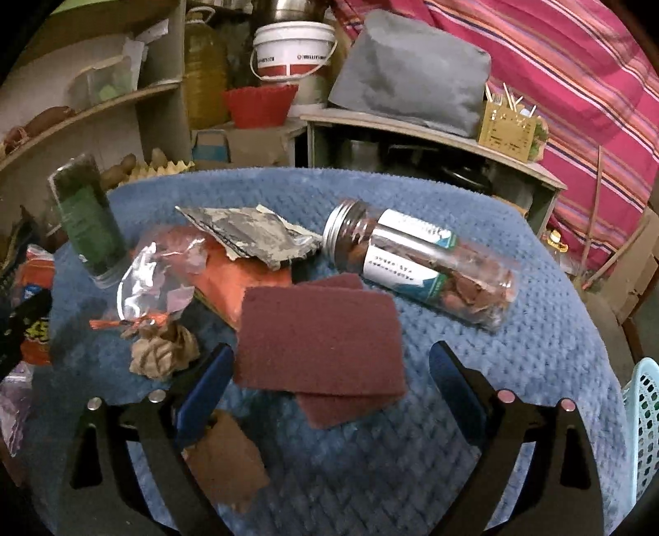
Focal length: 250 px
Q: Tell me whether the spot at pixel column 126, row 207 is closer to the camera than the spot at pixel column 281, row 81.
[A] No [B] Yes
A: B
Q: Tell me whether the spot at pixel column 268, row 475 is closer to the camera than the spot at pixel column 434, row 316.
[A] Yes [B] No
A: A
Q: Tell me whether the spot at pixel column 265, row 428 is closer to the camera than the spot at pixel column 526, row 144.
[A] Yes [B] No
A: A
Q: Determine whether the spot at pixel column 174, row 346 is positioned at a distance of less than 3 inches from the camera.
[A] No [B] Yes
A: A
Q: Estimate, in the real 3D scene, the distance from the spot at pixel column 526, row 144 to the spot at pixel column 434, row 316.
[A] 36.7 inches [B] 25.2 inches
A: B
